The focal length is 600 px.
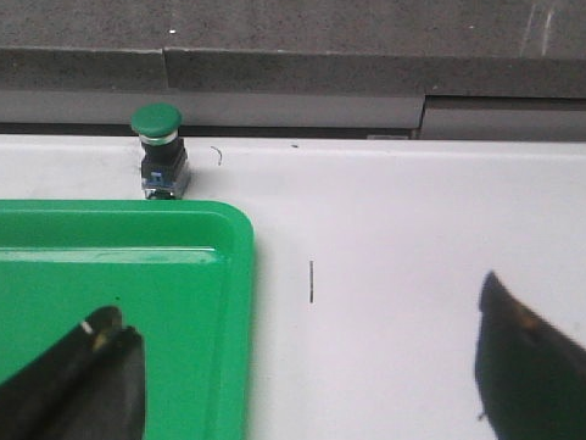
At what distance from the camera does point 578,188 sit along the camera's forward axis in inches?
20.46

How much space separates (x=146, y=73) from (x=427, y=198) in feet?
0.86

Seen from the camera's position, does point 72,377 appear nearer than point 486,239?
Yes

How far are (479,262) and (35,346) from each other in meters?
0.32

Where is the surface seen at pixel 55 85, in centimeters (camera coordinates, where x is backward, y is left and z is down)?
(-51.8, 20.6, -11.6)

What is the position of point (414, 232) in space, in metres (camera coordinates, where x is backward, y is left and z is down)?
(-0.481, -0.097, 0.010)

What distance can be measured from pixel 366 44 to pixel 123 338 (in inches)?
17.25

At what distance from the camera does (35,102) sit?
1.773 feet

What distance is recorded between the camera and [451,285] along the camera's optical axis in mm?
444

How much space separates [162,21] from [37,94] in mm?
129

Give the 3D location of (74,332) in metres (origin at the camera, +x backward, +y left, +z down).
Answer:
(-0.102, 0.036, 0.019)

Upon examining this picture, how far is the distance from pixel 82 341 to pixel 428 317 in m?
0.35

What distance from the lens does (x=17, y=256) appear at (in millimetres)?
454

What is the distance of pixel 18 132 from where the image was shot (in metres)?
0.56

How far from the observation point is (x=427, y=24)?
0.53 metres

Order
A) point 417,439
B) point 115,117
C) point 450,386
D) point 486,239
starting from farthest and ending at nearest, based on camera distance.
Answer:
point 115,117 > point 486,239 > point 450,386 > point 417,439

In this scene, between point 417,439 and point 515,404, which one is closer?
point 515,404

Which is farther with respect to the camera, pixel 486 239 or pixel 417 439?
pixel 486 239

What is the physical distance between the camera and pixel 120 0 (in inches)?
21.70

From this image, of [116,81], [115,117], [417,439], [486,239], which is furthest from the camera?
[115,117]

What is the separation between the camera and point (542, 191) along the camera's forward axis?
51.7 cm

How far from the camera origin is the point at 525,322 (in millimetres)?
101

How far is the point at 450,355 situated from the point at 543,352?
12.91 inches
